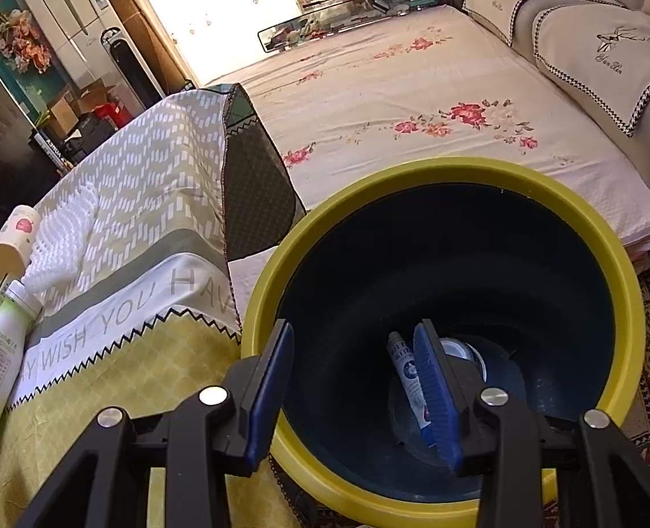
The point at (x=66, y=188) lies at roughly 35.8 cm from the camera.
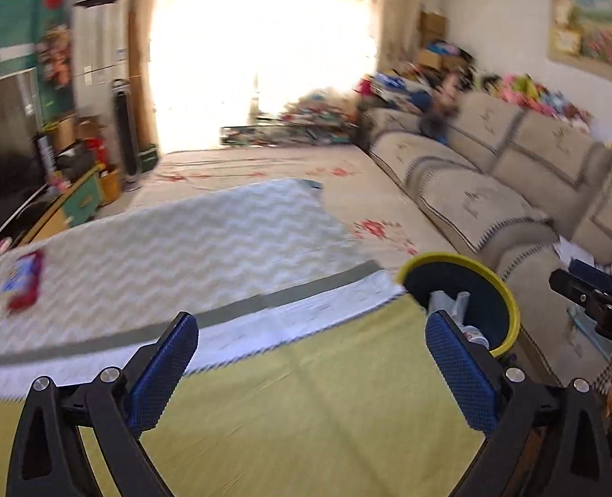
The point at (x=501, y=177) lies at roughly 143.2 cm from the camera.
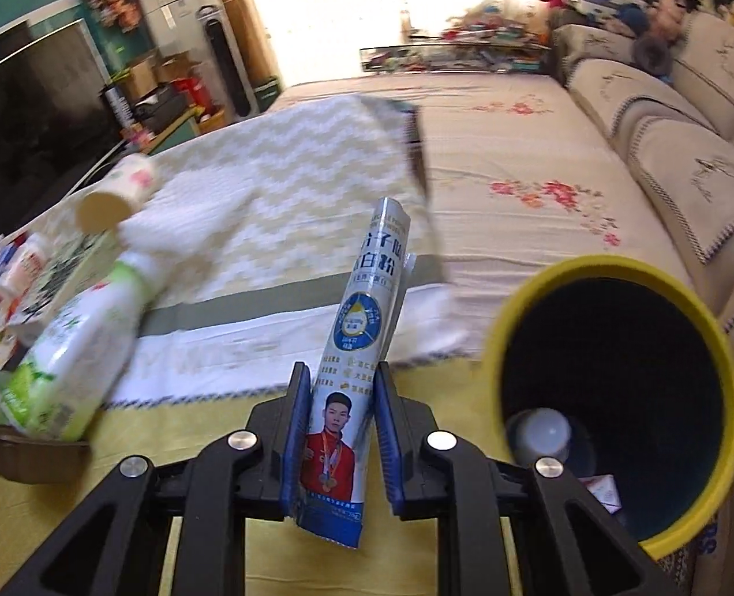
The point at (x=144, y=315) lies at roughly 21.7 cm from the camera.
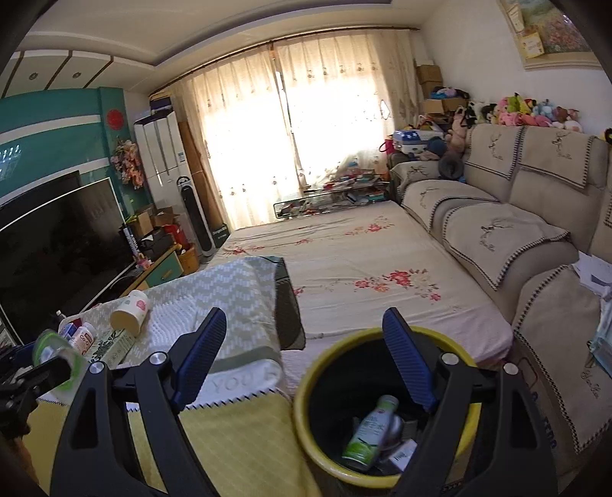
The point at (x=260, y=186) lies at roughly 274.0 cm from the camera.
